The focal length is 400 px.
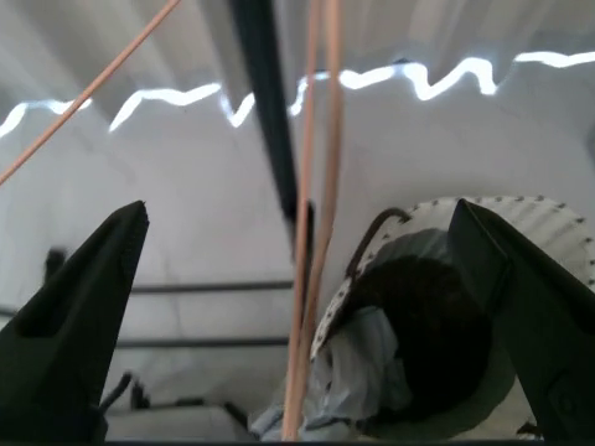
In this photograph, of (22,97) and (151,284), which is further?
(22,97)

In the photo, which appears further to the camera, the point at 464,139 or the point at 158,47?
the point at 464,139

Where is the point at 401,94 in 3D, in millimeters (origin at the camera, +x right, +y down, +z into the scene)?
(304, -381, 1214)

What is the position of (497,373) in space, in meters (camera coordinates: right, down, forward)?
(0.364, 0.276, 0.757)

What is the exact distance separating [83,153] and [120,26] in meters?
0.427

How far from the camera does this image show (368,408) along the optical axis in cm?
69.3

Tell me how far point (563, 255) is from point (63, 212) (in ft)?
4.035

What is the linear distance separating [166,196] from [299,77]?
50.7 cm

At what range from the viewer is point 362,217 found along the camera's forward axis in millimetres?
1106

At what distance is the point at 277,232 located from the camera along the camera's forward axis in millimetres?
1106

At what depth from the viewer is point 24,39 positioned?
0.973 m

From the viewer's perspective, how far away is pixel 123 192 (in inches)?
45.81

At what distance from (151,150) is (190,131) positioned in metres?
0.130

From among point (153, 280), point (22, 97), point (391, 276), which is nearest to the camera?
point (391, 276)

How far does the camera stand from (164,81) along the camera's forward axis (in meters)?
1.162

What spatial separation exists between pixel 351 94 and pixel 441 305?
65.6cm

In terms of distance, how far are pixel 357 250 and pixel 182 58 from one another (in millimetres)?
814

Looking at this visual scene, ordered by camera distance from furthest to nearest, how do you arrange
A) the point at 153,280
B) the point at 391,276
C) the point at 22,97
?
the point at 22,97, the point at 153,280, the point at 391,276

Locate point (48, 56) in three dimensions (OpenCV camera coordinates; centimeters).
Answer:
(-64.4, -43.2, 98.8)

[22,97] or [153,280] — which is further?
[22,97]

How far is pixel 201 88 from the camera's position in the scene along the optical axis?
47.62 inches

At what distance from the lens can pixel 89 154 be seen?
3.950 feet

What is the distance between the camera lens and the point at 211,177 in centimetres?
116.4
